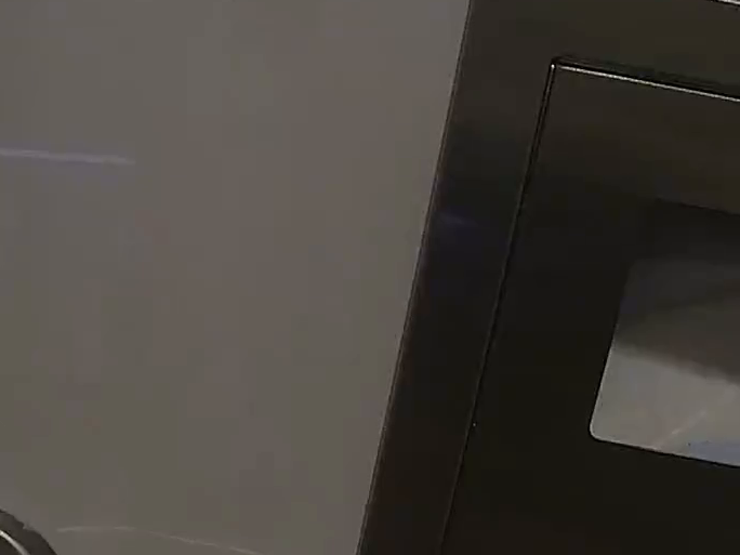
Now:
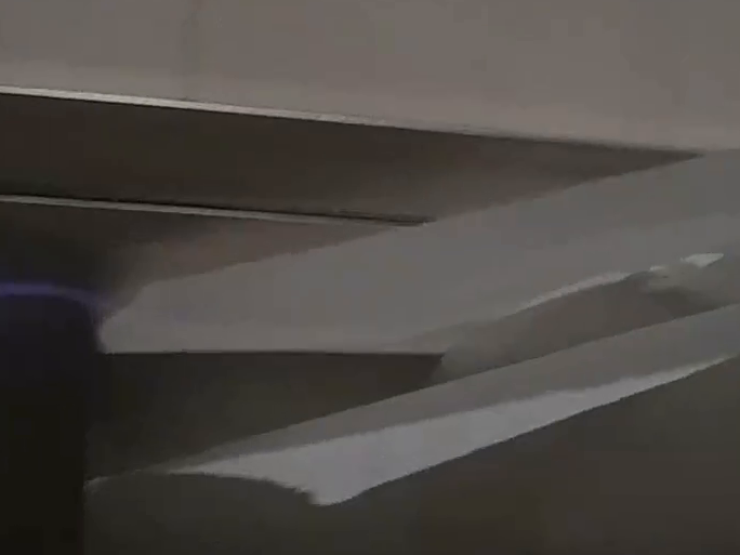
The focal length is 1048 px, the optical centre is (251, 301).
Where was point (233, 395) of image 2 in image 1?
out of view
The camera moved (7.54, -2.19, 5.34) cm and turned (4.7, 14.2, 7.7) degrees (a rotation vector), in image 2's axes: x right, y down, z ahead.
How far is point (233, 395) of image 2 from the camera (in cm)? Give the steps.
In image 1: out of view, so can't triangulate
Depth ≈ 28.3 cm
